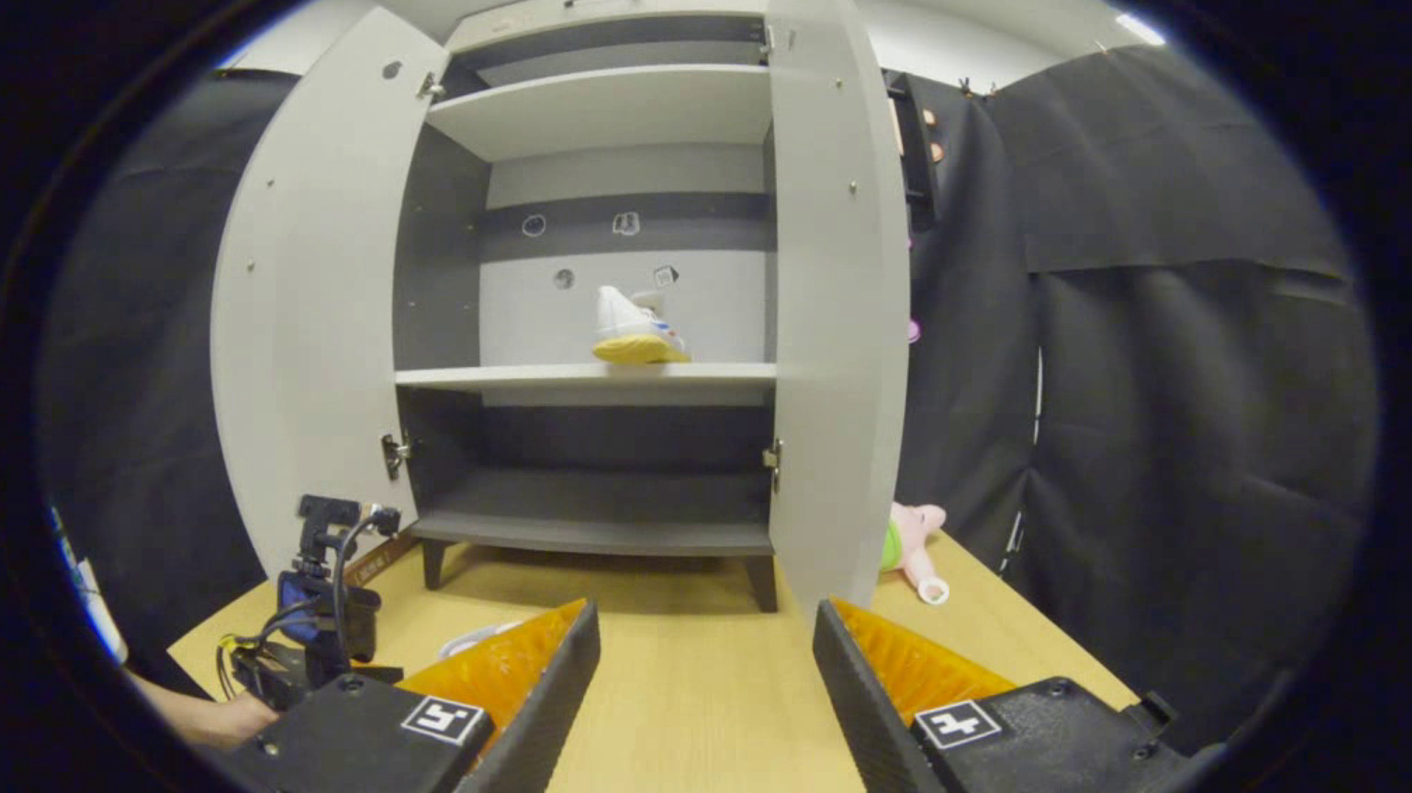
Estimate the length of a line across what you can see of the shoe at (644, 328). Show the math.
Physical size ≈ 7.3 cm
Edge pixels: (596, 323), (673, 332)
Size in pixels = √((673 - 596)² + (332 - 323)²) = 78 px
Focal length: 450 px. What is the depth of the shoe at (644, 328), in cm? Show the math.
Depth = focal length × physical size / size in pixels = 450 × 7.3 / 78 = 42.1 cm
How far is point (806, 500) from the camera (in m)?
0.346
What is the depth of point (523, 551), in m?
0.656
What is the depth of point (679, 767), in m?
0.280
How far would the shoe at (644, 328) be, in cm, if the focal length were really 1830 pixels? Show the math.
Depth = focal length × physical size / size in pixels = 1830 × 7.3 / 78 = 171.3 cm
